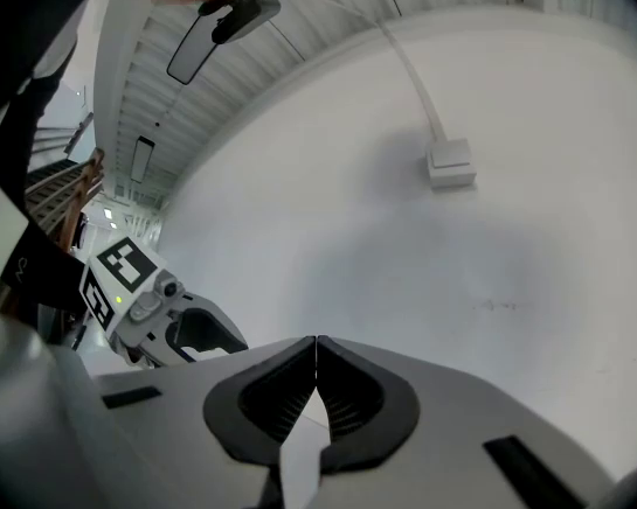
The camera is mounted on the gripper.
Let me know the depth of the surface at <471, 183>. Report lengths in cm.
27.1 centimeters.
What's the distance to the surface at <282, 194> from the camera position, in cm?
60.0 centimeters.
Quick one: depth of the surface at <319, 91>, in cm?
60.8 centimeters.
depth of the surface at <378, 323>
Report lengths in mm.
344 millimeters.
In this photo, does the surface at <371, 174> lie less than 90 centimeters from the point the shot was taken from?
Yes.
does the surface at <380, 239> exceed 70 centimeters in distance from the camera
No.
